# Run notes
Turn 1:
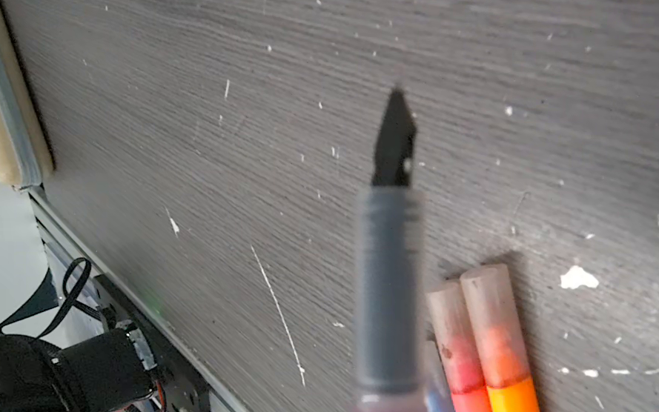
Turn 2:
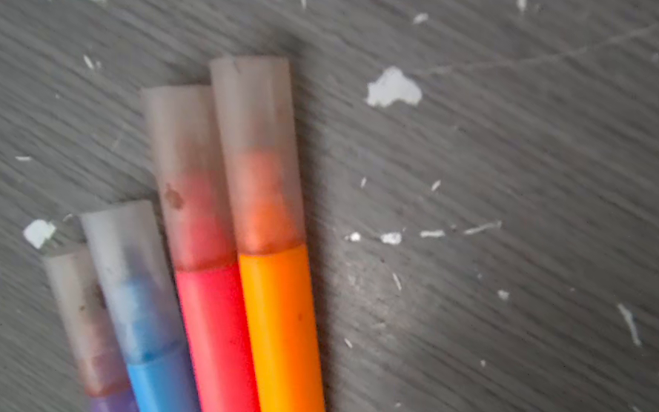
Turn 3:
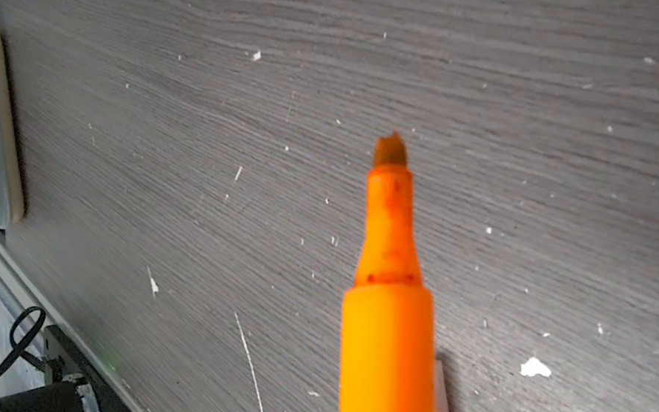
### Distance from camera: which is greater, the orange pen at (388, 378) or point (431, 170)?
Between the orange pen at (388, 378) and point (431, 170), the one lying at greater depth is point (431, 170).

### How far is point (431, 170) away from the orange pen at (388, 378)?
The distance separating point (431, 170) and the orange pen at (388, 378) is roughly 5.3 inches.

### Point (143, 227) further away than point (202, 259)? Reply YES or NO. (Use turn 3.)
YES

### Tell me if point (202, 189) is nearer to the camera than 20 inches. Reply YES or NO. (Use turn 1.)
YES

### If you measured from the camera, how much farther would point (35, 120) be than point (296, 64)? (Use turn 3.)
Relative to the camera, point (35, 120) is deeper than point (296, 64) by 9.8 inches.

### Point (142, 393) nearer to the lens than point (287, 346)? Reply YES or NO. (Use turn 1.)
NO

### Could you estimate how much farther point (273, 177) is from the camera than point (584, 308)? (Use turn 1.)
Along the optical axis, point (273, 177) is offset behind point (584, 308) by 4.3 inches.

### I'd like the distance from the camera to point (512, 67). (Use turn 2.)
The distance between the lens and point (512, 67) is 3.7 inches.

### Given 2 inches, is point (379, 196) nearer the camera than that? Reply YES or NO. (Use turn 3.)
NO

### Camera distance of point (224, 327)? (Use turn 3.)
Point (224, 327) has a depth from the camera of 12.1 inches.

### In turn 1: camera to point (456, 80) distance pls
Point (456, 80) has a depth from the camera of 6.1 inches.

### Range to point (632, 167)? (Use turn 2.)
The distance between the lens and point (632, 167) is 3.5 inches.

